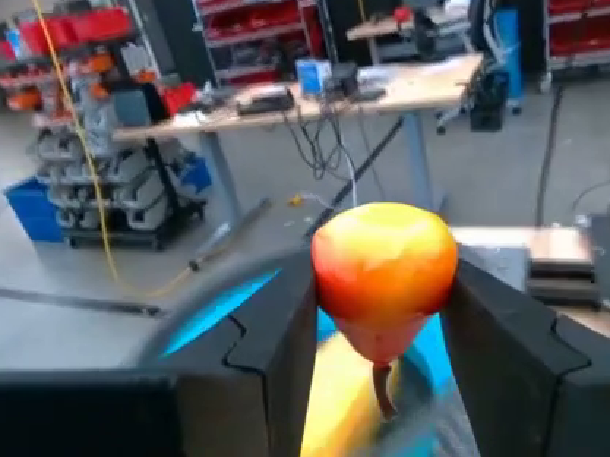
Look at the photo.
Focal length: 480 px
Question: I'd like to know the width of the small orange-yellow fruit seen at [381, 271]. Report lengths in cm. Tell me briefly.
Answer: For the small orange-yellow fruit seen at [381, 271], the width is 3.0 cm.

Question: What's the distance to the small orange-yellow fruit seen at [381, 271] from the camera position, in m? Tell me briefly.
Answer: The range from the camera to the small orange-yellow fruit seen at [381, 271] is 0.089 m.

